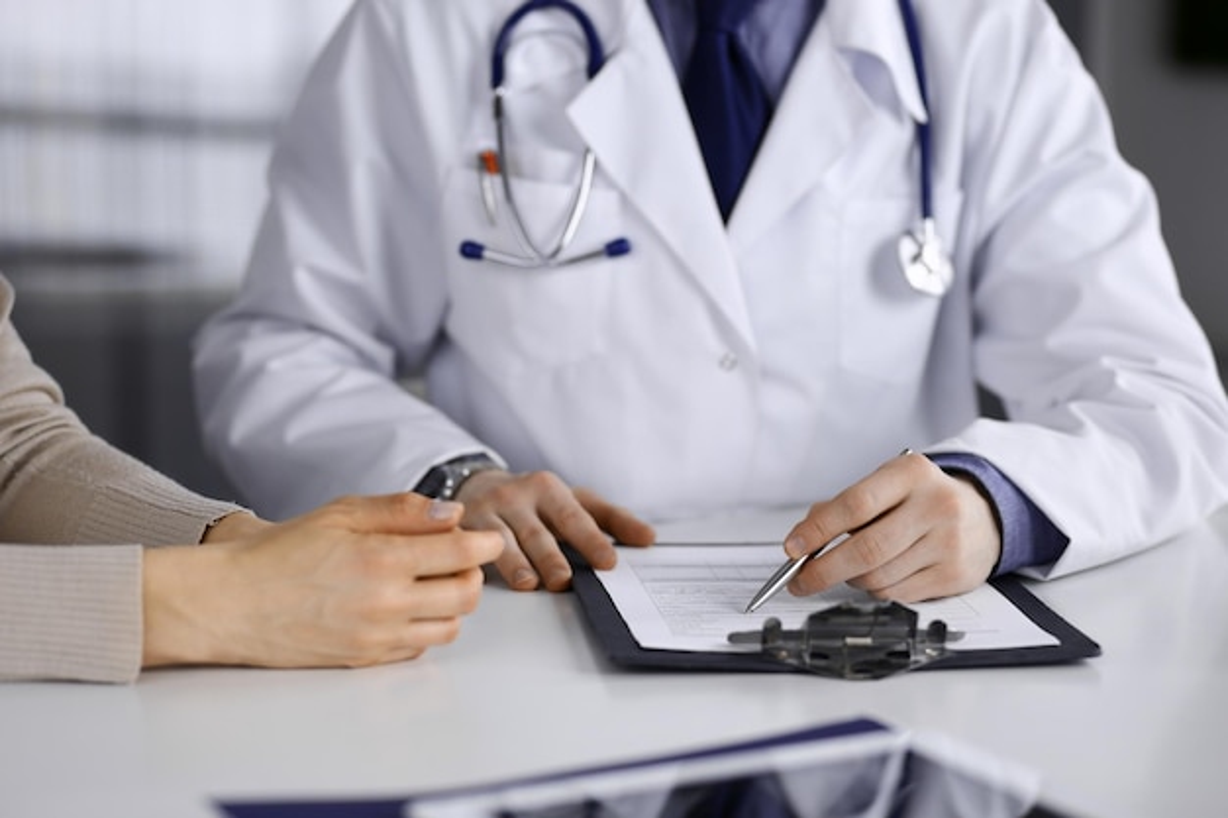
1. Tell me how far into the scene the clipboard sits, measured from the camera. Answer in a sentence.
In this image, the depth of the clipboard is roughly 1.13 m.
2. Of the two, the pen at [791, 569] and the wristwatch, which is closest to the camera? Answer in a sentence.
Checking the pen at [791, 569] against the wristwatch, the one with less depth is the pen.
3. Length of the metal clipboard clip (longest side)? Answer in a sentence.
The object referred to as the metal clipboard clip is roughly 0.10 m long.
